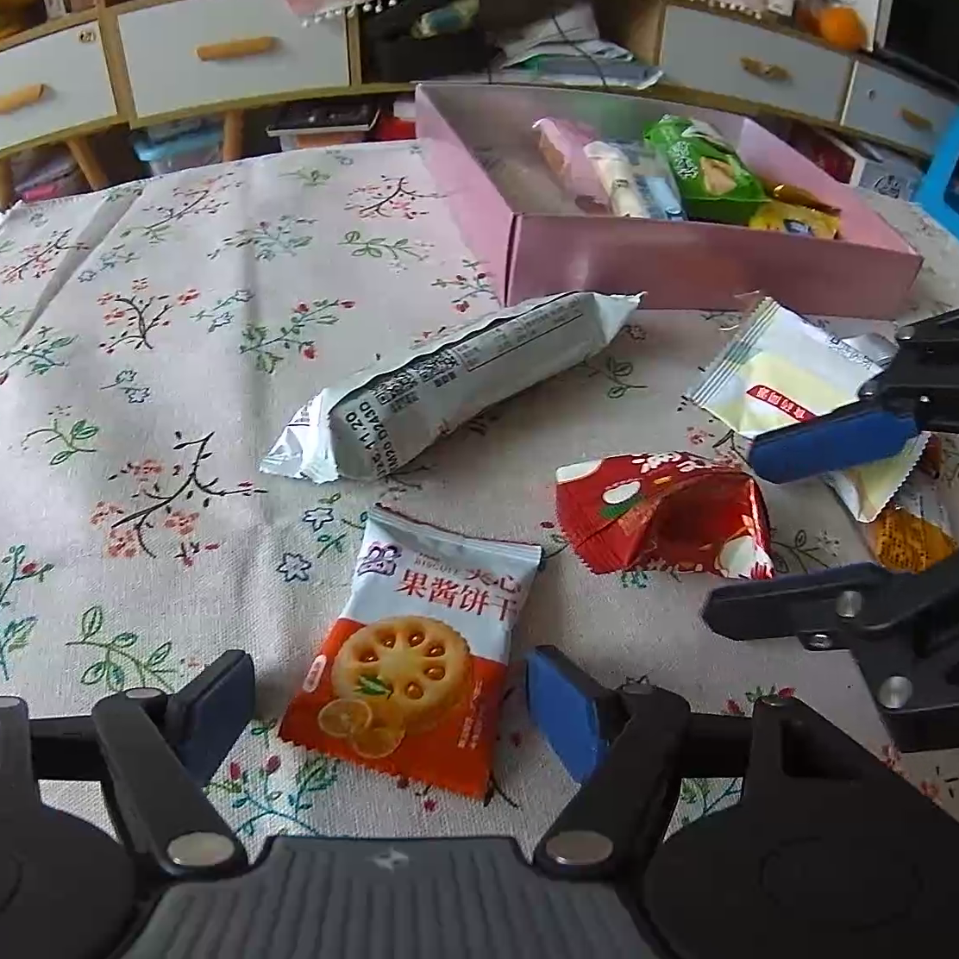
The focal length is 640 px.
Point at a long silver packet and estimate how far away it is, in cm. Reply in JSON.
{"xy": [455, 384], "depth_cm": 19.0}
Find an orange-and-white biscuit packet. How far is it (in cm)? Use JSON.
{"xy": [412, 668], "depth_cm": 15.0}
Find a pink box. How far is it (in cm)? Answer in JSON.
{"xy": [697, 259], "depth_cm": 23.5}
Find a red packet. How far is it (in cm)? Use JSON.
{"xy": [662, 522], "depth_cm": 16.4}
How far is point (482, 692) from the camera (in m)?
0.15
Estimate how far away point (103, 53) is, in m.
0.76
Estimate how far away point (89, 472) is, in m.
0.20
